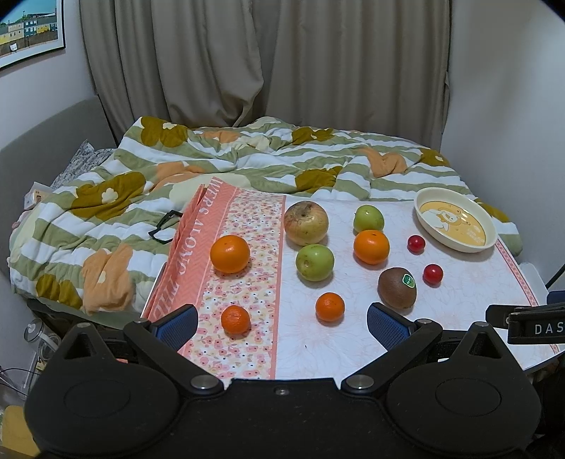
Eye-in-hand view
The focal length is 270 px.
Before I do anything, I need to know how wide the small orange mandarin at (330, 306) is. Use inches.

1.4 inches, roughly.

Depth-wise, which is further back, the small orange mandarin at (330, 306) or the cream plate at (454, 220)?

The cream plate is farther.

